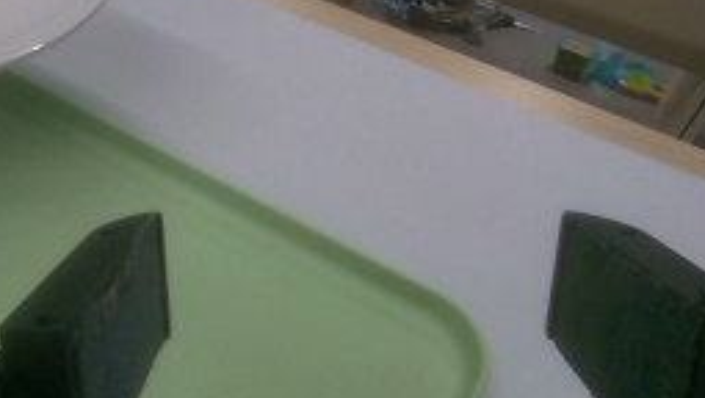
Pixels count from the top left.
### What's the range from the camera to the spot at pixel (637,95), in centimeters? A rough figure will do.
178 centimeters from the camera.

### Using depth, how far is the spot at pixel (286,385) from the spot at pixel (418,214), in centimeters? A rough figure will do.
approx 13 centimeters

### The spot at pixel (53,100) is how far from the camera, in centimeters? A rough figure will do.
I'd estimate 33 centimeters.

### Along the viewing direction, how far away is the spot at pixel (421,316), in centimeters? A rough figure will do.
Depth: 27 centimeters.

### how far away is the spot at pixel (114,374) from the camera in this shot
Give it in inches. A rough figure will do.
The spot at pixel (114,374) sits about 3 inches away.

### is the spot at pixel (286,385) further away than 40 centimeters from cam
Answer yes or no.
no

